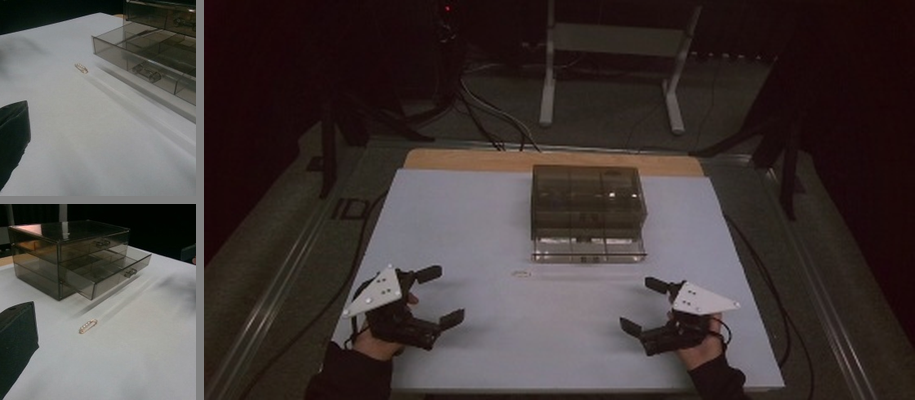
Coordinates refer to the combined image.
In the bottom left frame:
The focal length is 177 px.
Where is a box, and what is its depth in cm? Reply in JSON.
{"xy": [68, 249], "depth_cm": 29.1}
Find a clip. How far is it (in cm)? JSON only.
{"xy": [87, 326], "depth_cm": 27.2}
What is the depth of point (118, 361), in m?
0.225
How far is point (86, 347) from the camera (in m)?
0.237
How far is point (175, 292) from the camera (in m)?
0.405
